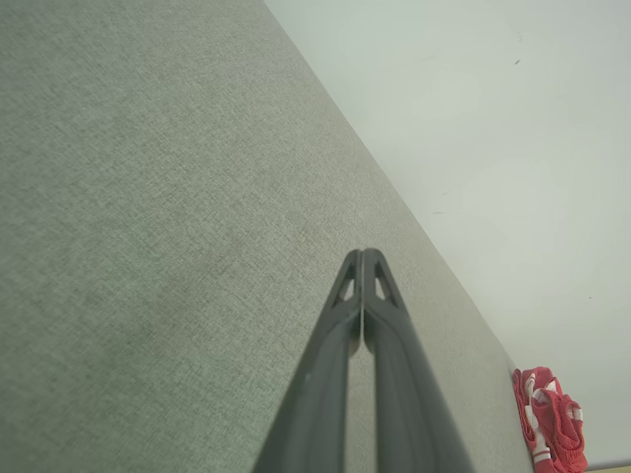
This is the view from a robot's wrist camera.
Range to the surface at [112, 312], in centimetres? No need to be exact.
Looks like 15 cm.
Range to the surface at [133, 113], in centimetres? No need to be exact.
Looks like 20 cm.
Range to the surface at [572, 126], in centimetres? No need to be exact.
Looks like 51 cm.
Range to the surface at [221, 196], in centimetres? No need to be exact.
Looks like 22 cm.
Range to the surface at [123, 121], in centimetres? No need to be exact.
Looks like 19 cm.
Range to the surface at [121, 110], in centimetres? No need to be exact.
Looks like 19 cm.
